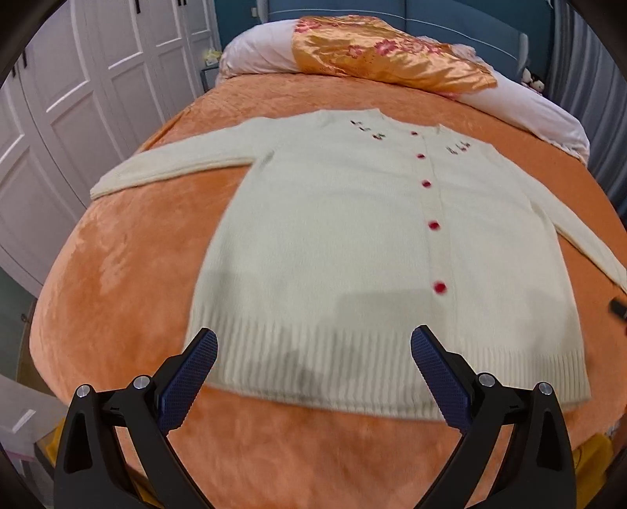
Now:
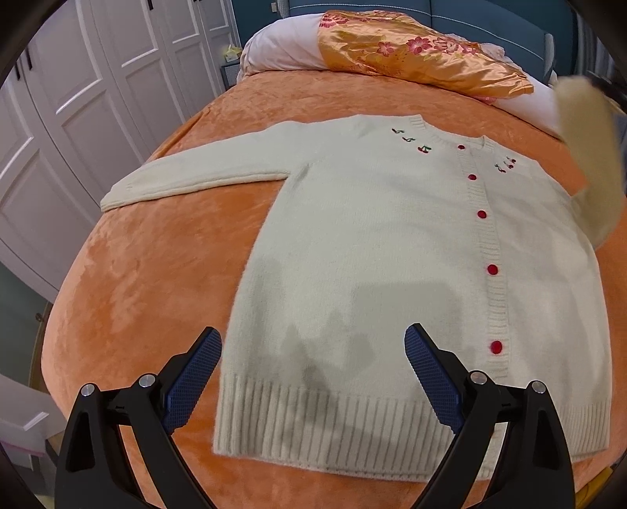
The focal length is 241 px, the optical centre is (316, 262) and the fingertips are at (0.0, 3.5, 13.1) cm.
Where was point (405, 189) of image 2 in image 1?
[358, 167]
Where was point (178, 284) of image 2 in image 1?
[161, 247]
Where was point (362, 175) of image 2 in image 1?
[319, 157]
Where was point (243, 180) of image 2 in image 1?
[218, 166]
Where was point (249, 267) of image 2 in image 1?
[220, 229]
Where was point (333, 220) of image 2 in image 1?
[291, 191]
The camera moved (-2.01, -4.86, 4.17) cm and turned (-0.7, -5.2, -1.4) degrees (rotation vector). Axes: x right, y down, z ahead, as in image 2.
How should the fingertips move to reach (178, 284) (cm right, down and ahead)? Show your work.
Match in image 1: (161, 247)
Lens distortion: too large to triangulate
Depth ≈ 22.6 cm
Right of the camera ≈ -14.7 cm
Down from the camera ≈ 2.3 cm
Offset = (right, down, depth) - fingertips = (-14.7, 2.3, 22.6) - (0.0, 3.5, 13.1) = (-14.7, -1.2, 9.5) cm
Would the fingertips close on that exact spot? no
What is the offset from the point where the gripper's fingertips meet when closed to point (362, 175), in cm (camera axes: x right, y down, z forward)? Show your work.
Match in image 1: (319, 157)
Lens distortion: too large to triangulate
Depth ≈ 28.7 cm
Right of the camera ≈ 5.8 cm
Down from the camera ≈ -10.9 cm
Offset = (right, down, depth) - fingertips = (5.8, -10.9, 28.7) - (0.0, 3.5, 13.1) = (5.8, -14.4, 15.6) cm
Would the fingertips close on that exact spot? no
